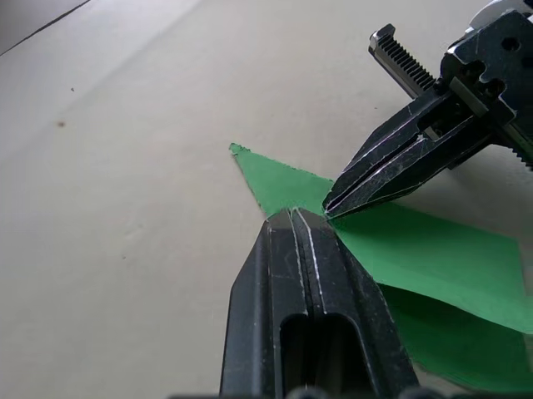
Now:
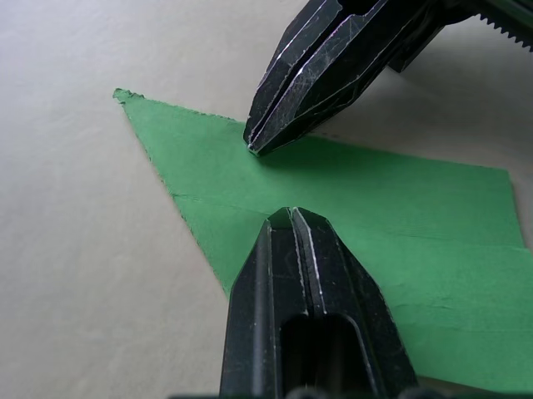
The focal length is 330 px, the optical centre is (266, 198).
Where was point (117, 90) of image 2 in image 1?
[231, 144]
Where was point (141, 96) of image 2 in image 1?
[249, 150]
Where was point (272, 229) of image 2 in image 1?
on the gripper
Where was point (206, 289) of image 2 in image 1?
hidden
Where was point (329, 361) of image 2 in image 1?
on the gripper
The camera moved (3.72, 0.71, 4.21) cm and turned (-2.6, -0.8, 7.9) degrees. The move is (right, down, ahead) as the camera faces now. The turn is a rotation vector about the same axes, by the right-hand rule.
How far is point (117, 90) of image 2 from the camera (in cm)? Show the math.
In image 1: (231, 144)
Lens distortion: small
Without the rotation = (231, 144) rotated by (2.6, 0.8, -7.9) degrees = (227, 134)
Parallax in x = 227 − 117 = 110 px
Pixels from centre = 227 − 266 = -39 px
Depth = (focal length × move right − pixels from centre × move ahead) / parallax = (330 × 3.72 − (-39) × 4.21) / 110 = (1227.6 − (-164.19)) / 110 = 1391.79 / 110 = 12.7 cm
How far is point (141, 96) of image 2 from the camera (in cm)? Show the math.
In image 1: (249, 150)
Lens distortion: small
Without the rotation = (249, 150) rotated by (2.6, 0.8, -7.9) degrees = (246, 137)
Parallax in x = 246 − 141 = 105 px
Pixels from centre = 246 − 266 = -20 px
Depth = (focal length × move right − pixels from centre × move ahead) / parallax = (330 × 3.72 − (-20) × 4.21) / 105 = (1227.6 − (-84.2)) / 105 = 1311.8 / 105 = 12.5 cm
